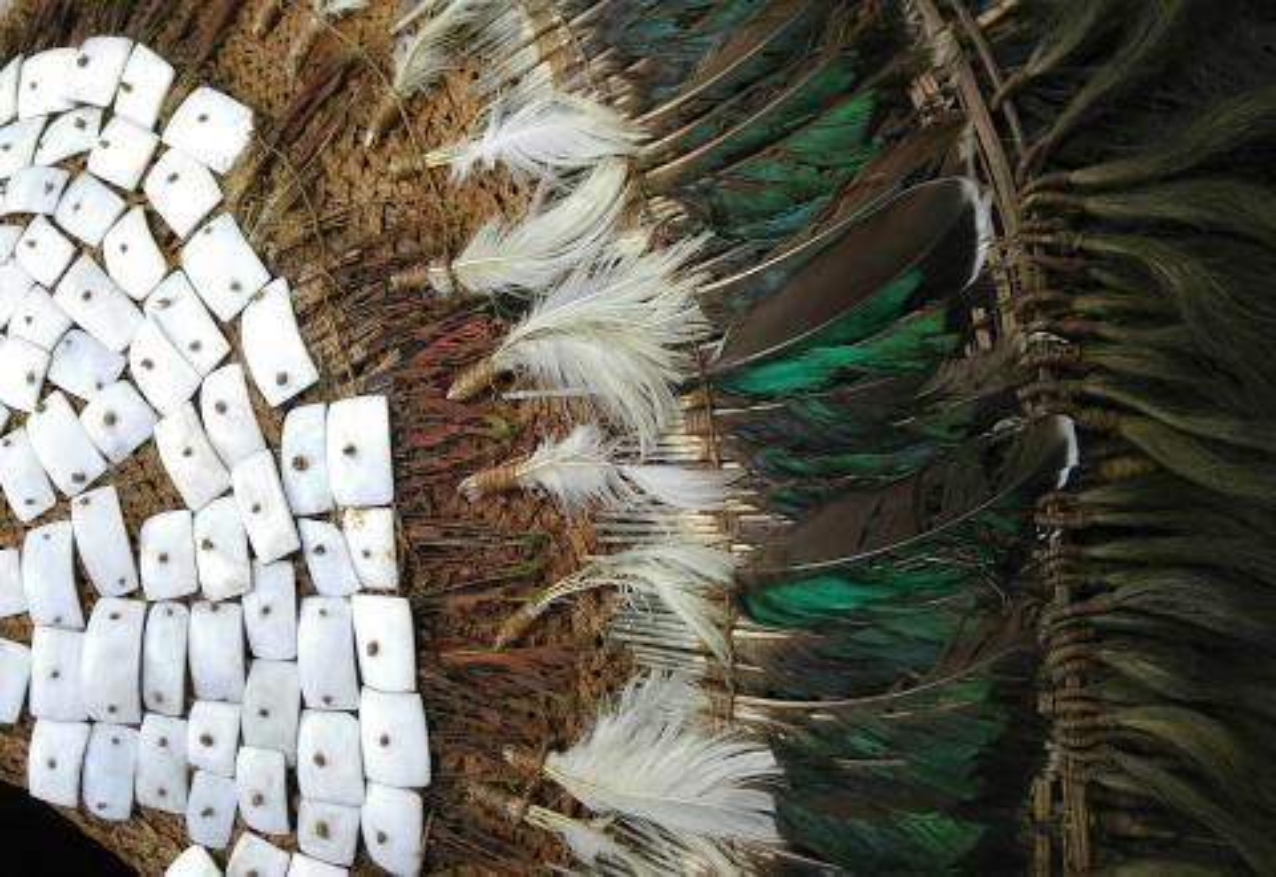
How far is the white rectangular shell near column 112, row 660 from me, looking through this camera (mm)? approximately 551 mm
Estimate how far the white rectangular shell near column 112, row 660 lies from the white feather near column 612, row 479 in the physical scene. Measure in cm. approximately 14.4 cm
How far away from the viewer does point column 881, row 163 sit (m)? approximately 0.483 m
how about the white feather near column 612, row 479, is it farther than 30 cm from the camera yes
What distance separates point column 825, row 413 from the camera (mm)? approximately 482 mm
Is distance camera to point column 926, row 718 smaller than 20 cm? no
